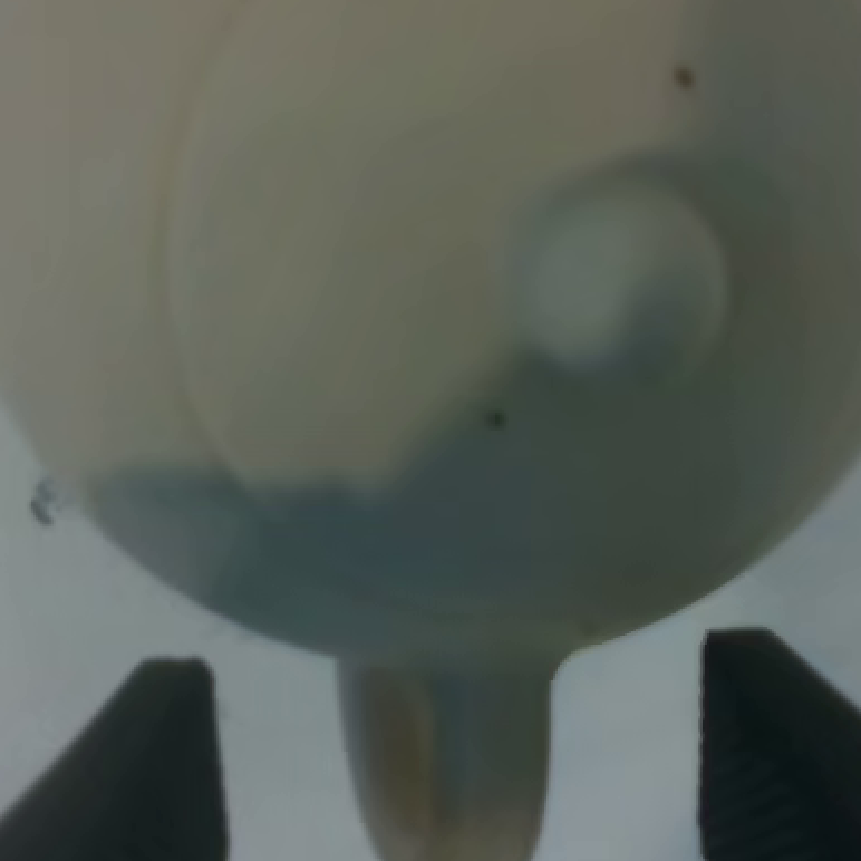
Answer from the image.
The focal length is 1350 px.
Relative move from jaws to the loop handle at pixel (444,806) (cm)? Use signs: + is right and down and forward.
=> (0.6, 4.9, 4.3)
